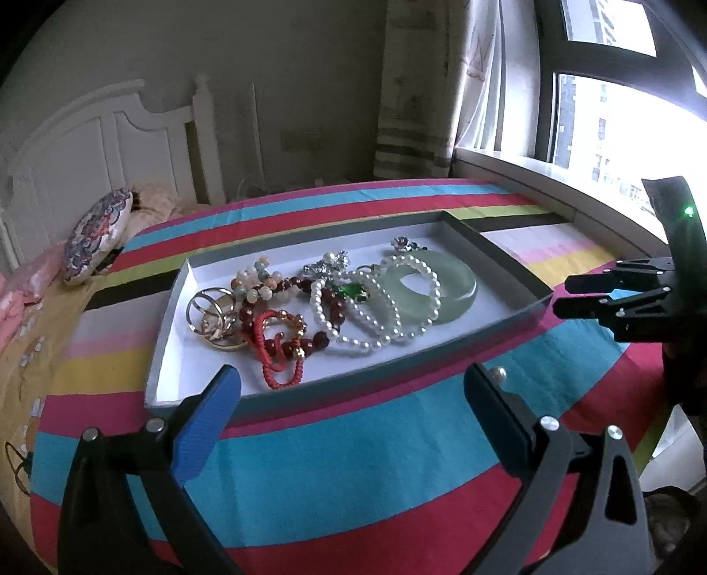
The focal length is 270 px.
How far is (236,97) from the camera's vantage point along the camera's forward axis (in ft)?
2.57

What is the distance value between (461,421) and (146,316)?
28.3 cm

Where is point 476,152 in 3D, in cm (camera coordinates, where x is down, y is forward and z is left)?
(-37.3, 61.8, -33.7)

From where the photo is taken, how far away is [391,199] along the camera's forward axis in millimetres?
441

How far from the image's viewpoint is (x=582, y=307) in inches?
6.15

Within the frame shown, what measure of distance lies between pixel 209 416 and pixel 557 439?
0.365 feet

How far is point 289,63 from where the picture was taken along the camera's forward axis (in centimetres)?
76.3

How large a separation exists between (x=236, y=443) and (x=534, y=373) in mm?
200

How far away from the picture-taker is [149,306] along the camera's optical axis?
22.6cm

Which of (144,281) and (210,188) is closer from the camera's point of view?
(144,281)

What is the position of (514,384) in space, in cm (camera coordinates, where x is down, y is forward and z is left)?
(6.3, 15.2, -10.9)

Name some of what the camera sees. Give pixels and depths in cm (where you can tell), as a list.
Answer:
- shallow white cardboard tray (190, 369): 16.5 cm
- pale green jade bangle (450, 297)
- striped multicoloured cloth (354, 465): 12.0 cm

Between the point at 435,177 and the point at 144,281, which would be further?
the point at 435,177

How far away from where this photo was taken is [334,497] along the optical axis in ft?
0.35

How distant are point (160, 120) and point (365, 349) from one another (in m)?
1.18

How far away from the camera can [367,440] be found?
131 millimetres

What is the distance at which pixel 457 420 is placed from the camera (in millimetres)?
137

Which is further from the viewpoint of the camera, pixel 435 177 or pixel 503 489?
pixel 435 177
